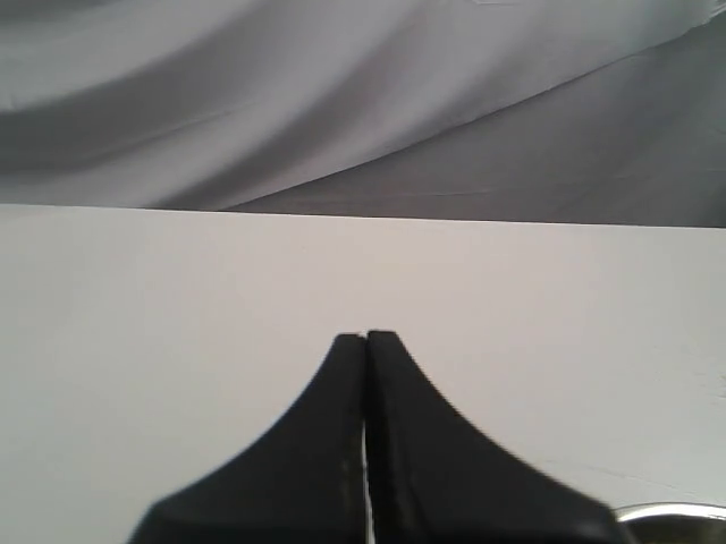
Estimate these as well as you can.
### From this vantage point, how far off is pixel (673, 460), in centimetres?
The depth is 35.2 cm.

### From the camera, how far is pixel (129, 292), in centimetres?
It's roughly 53.6 cm from the lens.

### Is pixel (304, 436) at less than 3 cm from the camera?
no

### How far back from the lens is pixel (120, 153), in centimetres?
It's roughly 117.2 cm from the lens.

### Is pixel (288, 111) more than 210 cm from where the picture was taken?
no

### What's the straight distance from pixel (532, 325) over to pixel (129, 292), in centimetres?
Roughly 37.3 cm.

